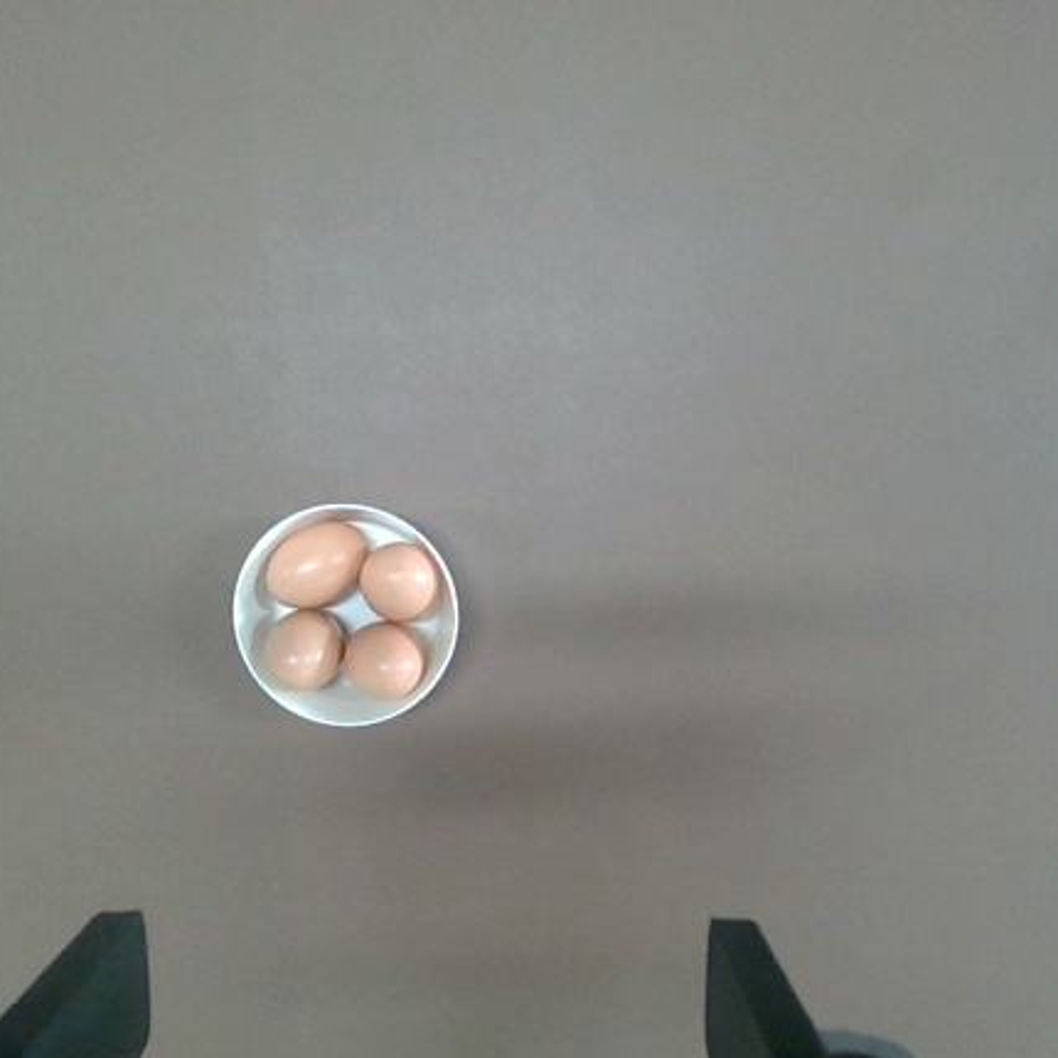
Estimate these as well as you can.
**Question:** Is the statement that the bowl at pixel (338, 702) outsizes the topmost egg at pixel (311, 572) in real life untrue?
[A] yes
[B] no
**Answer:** B

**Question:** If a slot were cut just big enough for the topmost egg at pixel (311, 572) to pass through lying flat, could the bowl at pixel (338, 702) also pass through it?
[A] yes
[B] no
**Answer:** B

